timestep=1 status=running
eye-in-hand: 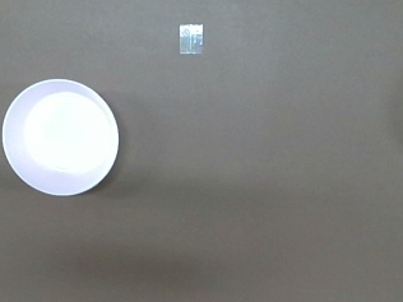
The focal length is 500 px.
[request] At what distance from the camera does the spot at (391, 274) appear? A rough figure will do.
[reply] The depth is 60 centimeters.
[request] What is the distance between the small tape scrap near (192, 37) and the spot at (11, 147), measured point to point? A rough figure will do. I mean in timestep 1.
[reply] Just about 22 centimeters.
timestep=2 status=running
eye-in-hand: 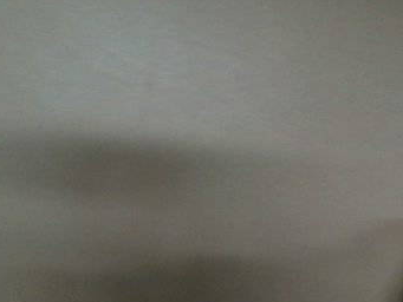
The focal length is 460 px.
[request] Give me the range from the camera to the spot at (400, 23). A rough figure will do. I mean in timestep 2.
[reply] I'd say 29 centimeters.
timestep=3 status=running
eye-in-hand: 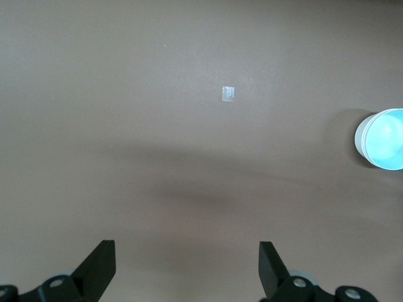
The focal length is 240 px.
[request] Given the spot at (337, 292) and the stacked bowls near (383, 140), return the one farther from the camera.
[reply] The farther one is the stacked bowls near (383, 140).
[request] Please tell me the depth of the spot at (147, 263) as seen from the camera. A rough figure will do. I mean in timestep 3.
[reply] Somewhere near 58 centimeters.
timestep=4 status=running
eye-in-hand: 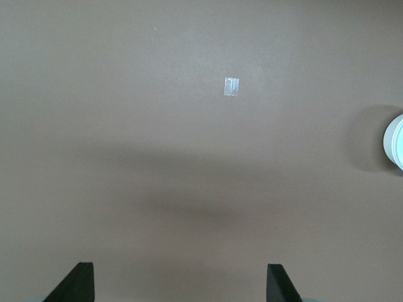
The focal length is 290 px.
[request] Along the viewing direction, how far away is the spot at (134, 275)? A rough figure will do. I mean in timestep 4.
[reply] Close to 56 centimeters.
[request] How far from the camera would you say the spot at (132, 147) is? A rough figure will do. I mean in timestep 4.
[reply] The spot at (132, 147) sits about 53 centimeters away.
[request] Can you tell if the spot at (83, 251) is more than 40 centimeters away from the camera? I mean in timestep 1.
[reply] Yes
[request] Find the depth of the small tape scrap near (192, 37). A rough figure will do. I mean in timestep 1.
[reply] It's roughly 54 centimeters from the lens.
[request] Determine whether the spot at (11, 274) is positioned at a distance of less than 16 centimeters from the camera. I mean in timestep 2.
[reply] No
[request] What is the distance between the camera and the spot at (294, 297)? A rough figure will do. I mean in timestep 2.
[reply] Roughly 29 centimeters.
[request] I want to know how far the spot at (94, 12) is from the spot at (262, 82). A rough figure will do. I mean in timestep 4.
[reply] Roughly 31 centimeters.
